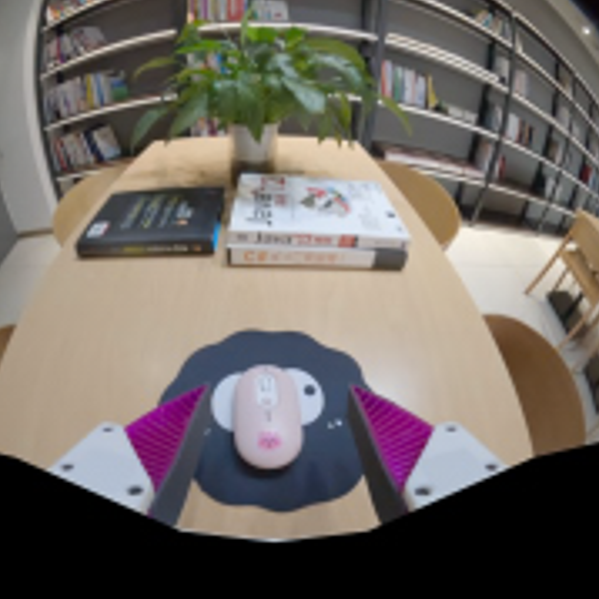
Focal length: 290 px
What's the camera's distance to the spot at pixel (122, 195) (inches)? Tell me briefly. Measured from the camera, the spot at pixel (122, 195) is 18.9 inches away.
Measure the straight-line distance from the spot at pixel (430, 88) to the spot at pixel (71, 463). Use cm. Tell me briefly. The spot at pixel (430, 88) and the spot at pixel (71, 463) are 223.4 centimetres apart.
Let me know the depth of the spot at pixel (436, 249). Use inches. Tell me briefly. The spot at pixel (436, 249) lies at roughly 19.4 inches from the camera.
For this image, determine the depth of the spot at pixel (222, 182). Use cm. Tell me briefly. From where the picture was taken, the spot at pixel (222, 182) is about 59.2 centimetres away.
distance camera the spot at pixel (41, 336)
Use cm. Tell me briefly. Seen from the camera, the spot at pixel (41, 336) lies at a depth of 27.8 centimetres.
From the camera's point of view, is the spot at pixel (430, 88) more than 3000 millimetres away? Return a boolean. False
